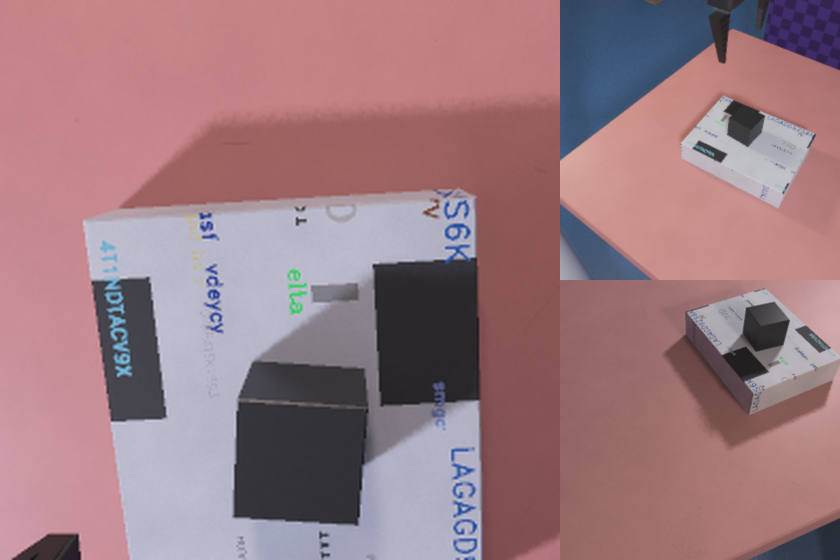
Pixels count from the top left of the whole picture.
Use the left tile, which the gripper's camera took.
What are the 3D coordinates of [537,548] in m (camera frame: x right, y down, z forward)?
(0.107, 0.111, 0.296)

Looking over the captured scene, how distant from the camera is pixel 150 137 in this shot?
278 mm

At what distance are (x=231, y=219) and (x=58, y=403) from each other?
0.375 ft

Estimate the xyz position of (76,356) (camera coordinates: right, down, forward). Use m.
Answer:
(-0.079, 0.030, 0.296)

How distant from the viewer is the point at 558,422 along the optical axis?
28.5 centimetres

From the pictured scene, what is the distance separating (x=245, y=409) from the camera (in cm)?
21.5

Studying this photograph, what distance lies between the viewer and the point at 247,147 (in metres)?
0.275

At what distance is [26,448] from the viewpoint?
12.03 inches

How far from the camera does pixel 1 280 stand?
293 millimetres

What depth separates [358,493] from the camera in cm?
21.7

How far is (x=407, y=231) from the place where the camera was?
23.9cm

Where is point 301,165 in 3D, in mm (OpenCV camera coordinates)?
(8, -42, 275)

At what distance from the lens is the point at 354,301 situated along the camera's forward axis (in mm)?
244
